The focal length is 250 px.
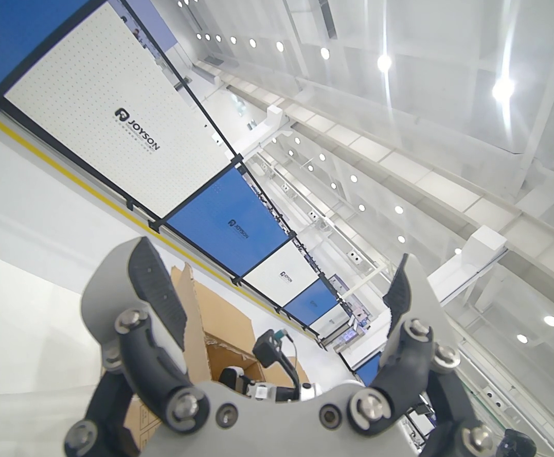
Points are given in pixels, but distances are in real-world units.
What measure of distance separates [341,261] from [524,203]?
597.5 cm

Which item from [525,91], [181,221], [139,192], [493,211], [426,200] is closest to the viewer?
[139,192]

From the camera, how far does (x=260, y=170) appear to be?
34.102ft

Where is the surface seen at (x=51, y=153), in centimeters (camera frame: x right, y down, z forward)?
(-175.4, -58.4, 185.5)

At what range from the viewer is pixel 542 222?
21.262 ft

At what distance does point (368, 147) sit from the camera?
9507 millimetres

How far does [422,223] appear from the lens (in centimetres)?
882.0

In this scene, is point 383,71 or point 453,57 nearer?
point 453,57

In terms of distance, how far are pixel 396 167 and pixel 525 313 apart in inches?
260.35

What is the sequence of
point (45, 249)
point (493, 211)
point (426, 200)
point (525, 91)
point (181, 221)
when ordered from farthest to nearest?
point (426, 200), point (493, 211), point (525, 91), point (181, 221), point (45, 249)

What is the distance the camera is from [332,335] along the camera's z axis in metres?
7.022

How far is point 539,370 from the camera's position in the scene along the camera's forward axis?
739.1 centimetres

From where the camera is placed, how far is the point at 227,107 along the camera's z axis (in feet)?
34.694

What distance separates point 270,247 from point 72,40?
113.23 inches

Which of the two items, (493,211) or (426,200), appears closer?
(493,211)

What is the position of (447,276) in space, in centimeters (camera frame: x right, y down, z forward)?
(537.9, 151.3, 749.6)

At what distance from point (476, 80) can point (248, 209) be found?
7.757 m

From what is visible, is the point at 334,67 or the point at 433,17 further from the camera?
the point at 334,67

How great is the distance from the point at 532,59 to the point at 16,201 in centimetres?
938.6

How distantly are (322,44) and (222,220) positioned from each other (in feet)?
27.492

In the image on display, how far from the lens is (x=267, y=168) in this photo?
1040.5cm

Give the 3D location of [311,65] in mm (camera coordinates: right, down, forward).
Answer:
(1286, -6146, 9445)

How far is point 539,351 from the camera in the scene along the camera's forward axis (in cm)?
743.3
